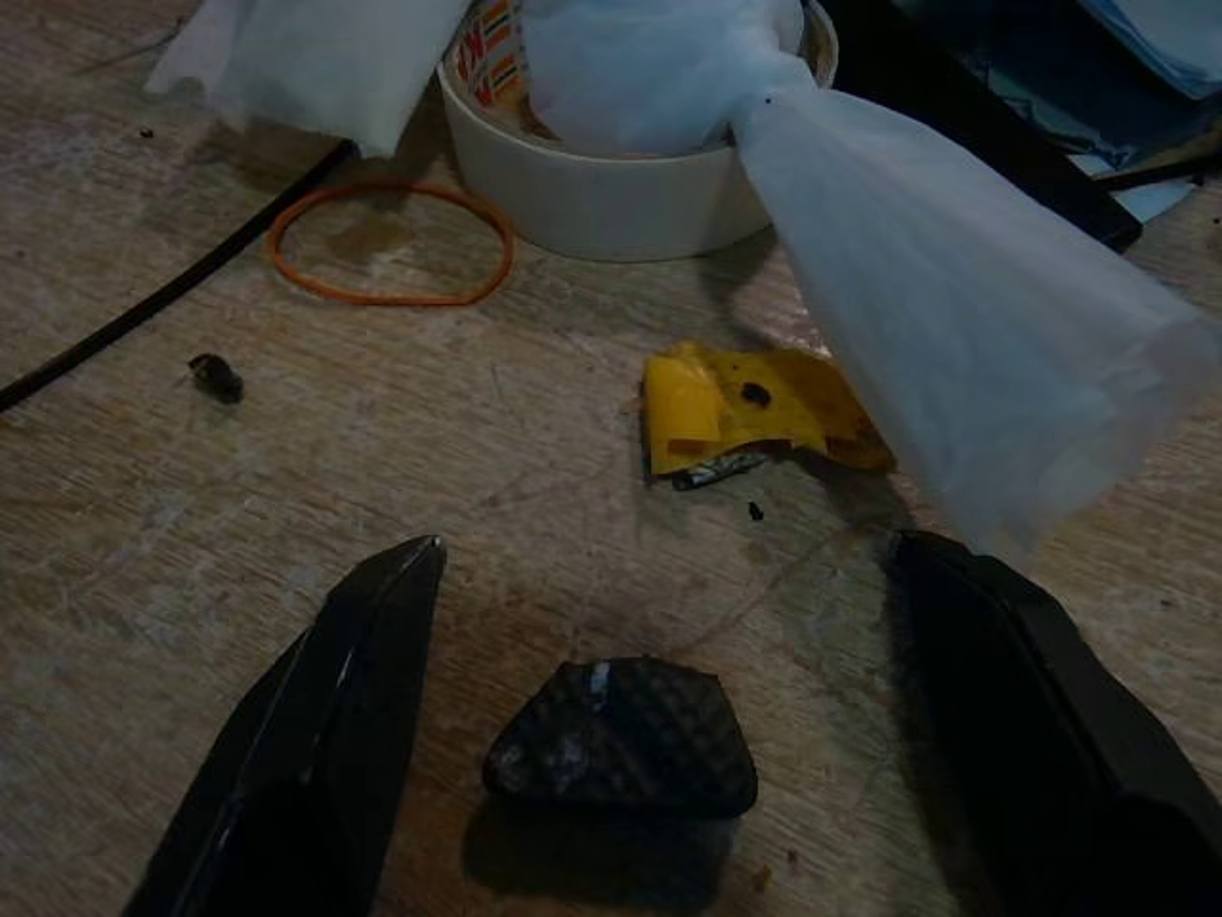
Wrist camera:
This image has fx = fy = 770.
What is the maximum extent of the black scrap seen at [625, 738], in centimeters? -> Approx. 2.9 centimeters.
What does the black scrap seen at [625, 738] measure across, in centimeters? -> Approx. 1.8 centimeters.
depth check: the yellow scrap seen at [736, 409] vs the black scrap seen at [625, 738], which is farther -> The yellow scrap.
